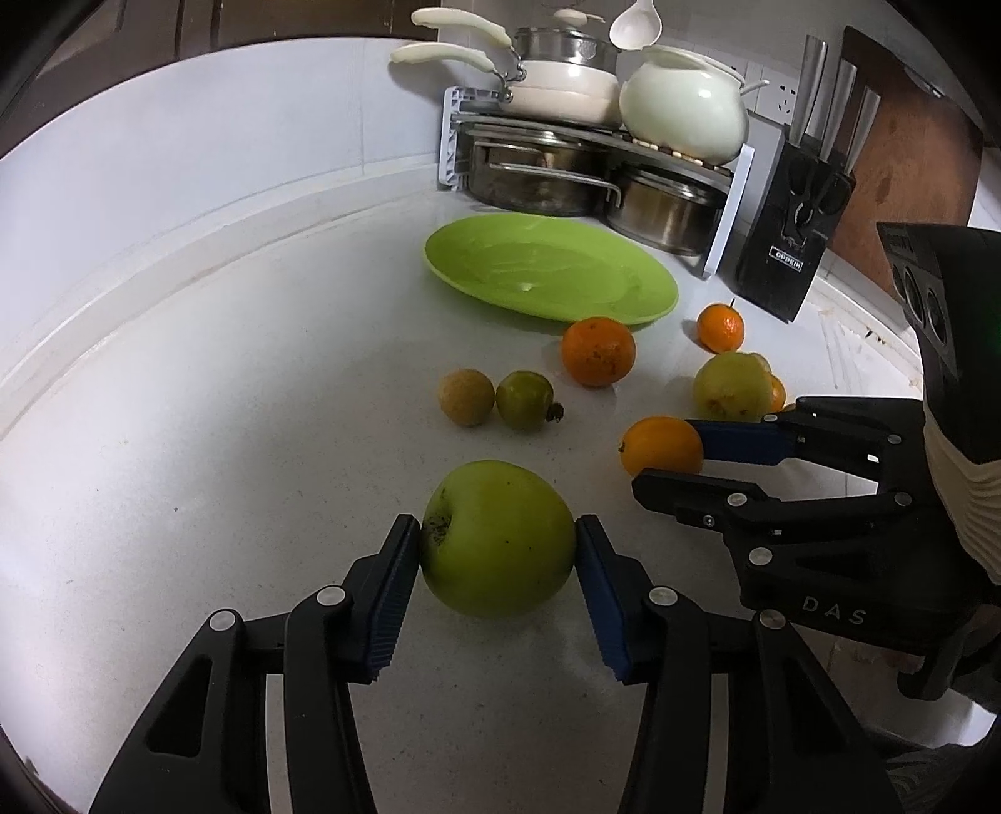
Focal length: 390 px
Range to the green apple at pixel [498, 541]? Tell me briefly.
Its depth is about 96 mm.

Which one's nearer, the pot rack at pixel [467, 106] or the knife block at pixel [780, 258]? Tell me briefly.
Should be the knife block.

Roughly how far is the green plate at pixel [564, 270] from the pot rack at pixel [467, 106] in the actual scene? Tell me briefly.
340 mm or so.

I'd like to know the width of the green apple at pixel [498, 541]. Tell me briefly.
Probably around 44 mm.

